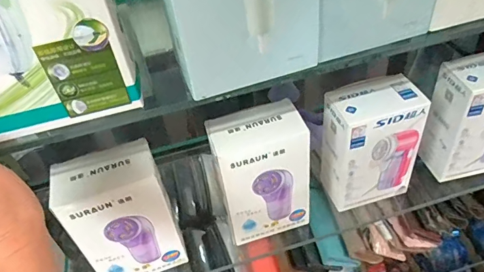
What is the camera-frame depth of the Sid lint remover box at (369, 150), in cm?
57.2
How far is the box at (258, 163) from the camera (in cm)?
54.5
